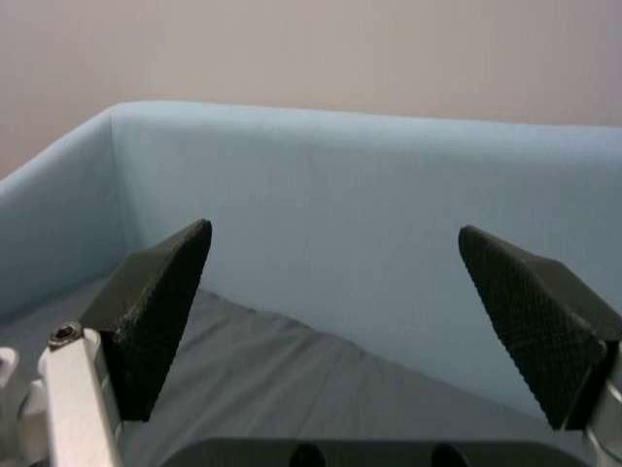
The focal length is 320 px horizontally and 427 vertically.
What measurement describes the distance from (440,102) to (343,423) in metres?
0.51

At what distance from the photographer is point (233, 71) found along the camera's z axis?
0.83 metres

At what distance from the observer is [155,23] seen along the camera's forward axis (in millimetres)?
884

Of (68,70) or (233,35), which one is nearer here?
(233,35)

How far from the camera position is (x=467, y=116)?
647 millimetres

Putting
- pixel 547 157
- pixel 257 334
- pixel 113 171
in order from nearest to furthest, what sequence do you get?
pixel 547 157 → pixel 257 334 → pixel 113 171

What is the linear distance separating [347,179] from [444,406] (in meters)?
0.36

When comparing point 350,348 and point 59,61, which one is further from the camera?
point 59,61

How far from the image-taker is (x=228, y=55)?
822mm

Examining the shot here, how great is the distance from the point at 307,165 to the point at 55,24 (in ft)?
3.31

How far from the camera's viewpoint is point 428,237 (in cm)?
60.5

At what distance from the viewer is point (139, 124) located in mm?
853

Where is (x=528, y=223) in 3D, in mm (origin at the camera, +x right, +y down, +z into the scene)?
(373, -14, 528)

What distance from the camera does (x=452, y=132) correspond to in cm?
56.6

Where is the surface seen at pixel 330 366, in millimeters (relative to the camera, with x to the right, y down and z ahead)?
(44, 190, 607)

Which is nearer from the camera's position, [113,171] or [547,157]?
[547,157]

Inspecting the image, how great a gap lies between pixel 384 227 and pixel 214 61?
0.57 meters

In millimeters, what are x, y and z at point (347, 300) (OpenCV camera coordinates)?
(89, 110, 709)

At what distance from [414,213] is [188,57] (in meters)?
0.69

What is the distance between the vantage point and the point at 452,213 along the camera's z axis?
22.70 inches

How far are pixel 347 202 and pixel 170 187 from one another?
506 mm

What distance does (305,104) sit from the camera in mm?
773

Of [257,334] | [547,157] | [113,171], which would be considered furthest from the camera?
[113,171]
